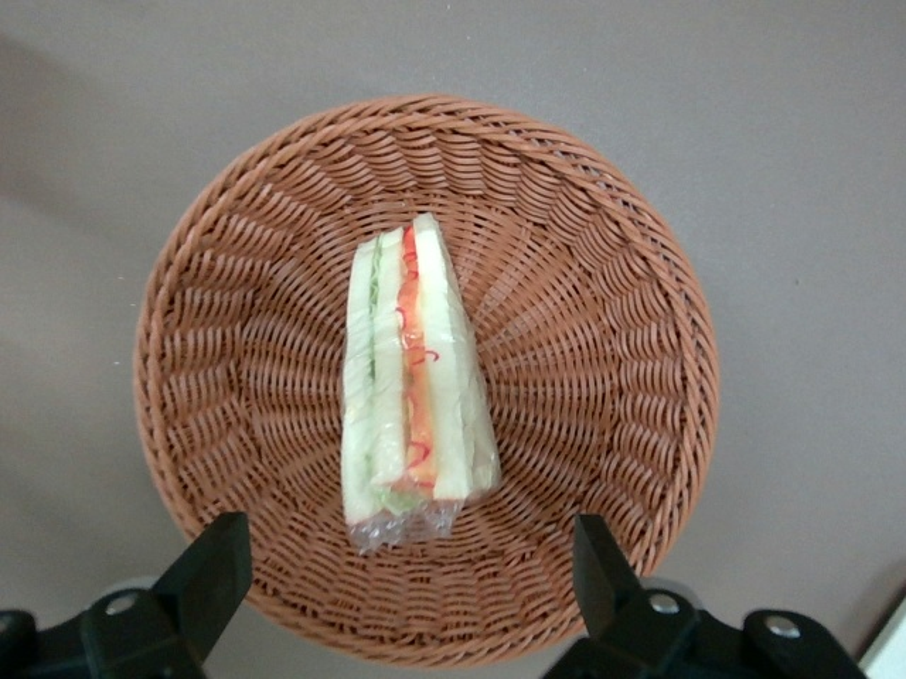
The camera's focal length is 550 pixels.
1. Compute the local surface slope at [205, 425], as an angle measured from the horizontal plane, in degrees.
60
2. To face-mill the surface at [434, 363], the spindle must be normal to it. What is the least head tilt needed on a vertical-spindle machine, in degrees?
41
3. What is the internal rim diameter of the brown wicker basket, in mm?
275
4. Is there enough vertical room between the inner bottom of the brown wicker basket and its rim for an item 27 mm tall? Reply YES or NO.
YES
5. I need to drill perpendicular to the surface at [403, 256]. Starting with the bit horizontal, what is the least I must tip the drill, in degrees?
42
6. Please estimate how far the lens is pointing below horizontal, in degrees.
81
